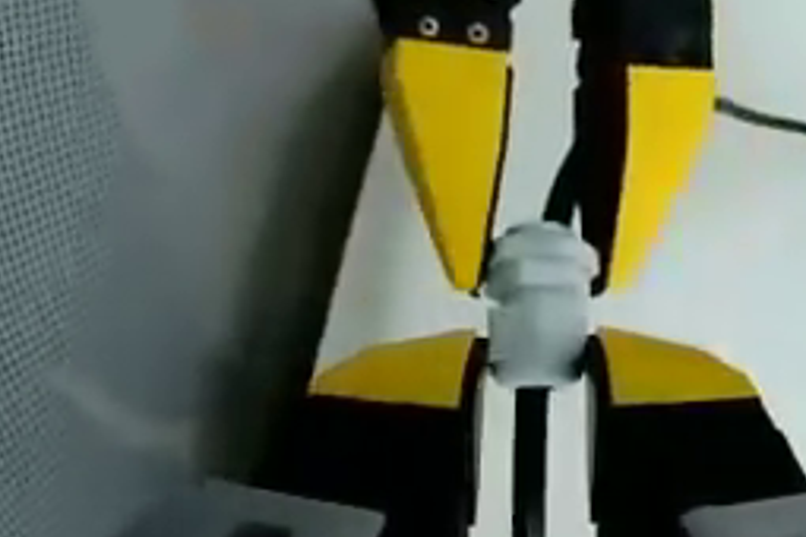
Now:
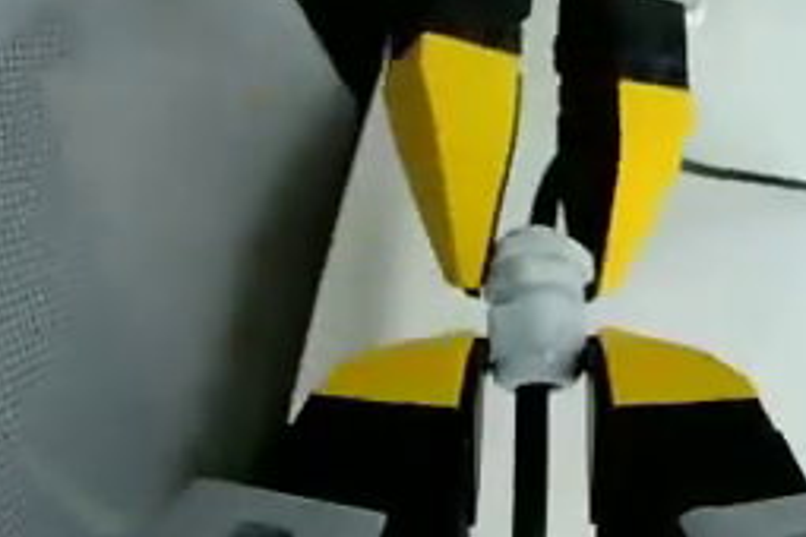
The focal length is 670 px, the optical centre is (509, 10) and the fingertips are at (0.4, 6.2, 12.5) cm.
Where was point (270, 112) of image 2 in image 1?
[299, 40]
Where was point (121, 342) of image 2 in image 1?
[154, 276]
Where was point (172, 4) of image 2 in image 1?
out of view
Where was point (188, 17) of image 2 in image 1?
out of view
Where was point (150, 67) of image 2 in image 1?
[174, 0]
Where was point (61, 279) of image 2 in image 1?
[93, 212]
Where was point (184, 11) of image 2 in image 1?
out of view
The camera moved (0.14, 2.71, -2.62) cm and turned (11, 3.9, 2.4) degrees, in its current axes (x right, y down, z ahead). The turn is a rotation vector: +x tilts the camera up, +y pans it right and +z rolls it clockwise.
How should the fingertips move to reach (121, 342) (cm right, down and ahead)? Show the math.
Same point in image 1: (154, 276)
Lens distortion: too large to triangulate
Depth ≈ 21.6 cm
Right of the camera ≈ -15.9 cm
Down from the camera ≈ 13.7 cm
From the fingertips = (right, down, depth) − fingertips = (-15.9, 13.7, 21.6) − (0.4, 6.2, 12.5) = (-16.3, 7.5, 9.1) cm
Between the fingers? no
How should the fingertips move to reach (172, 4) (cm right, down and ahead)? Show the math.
Same point in image 1: out of view, so can't triangulate
Depth ≈ 27.6 cm
Right of the camera ≈ -15.3 cm
Down from the camera ≈ -0.2 cm
From the fingertips = (right, down, depth) − fingertips = (-15.3, -0.2, 27.6) − (0.4, 6.2, 12.5) = (-15.7, -6.4, 15.1) cm
Between the fingers? no
